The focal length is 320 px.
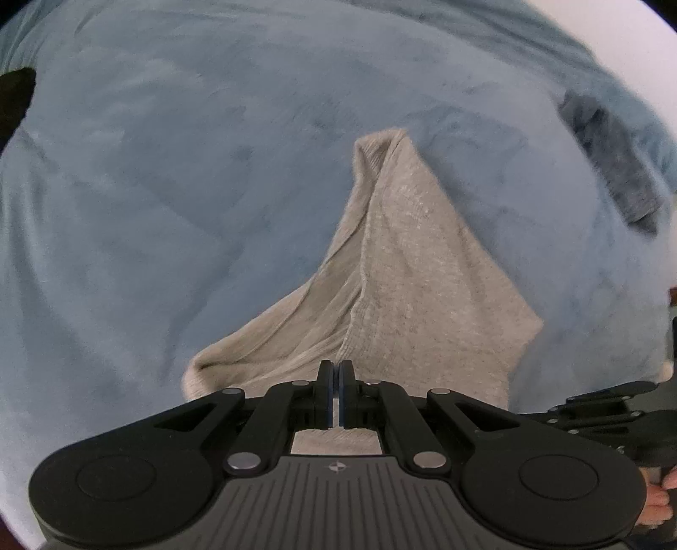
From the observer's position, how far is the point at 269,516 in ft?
0.142

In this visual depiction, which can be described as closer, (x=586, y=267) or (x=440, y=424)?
(x=440, y=424)

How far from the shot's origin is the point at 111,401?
19.9cm

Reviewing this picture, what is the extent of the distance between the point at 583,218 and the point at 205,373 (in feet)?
1.367

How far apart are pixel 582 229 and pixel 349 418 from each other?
1.152 feet

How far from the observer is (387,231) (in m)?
0.222

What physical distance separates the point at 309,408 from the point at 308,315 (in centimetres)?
13.4

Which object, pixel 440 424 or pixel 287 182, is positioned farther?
pixel 287 182

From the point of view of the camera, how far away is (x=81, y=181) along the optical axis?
230mm

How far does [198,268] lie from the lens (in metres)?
0.232

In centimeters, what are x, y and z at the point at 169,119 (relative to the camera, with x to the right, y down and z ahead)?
(-16.2, -16.9, 24.2)

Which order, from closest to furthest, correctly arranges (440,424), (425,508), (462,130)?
(425,508), (440,424), (462,130)

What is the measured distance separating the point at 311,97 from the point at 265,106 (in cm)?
4.4

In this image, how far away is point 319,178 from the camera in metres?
0.250

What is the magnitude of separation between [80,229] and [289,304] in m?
0.220

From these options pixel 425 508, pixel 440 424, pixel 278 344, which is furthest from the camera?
pixel 278 344

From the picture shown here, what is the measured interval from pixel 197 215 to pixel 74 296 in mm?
141

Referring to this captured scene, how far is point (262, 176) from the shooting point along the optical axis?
24.6cm

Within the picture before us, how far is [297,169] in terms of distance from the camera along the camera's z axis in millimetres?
250

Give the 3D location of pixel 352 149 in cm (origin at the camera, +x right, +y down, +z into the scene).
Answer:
(1.5, -12.5, 25.5)

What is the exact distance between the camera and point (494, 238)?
25.7cm

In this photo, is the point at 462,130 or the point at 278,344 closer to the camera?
the point at 278,344

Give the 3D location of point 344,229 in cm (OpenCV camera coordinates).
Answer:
(0.7, -4.9, 24.0)
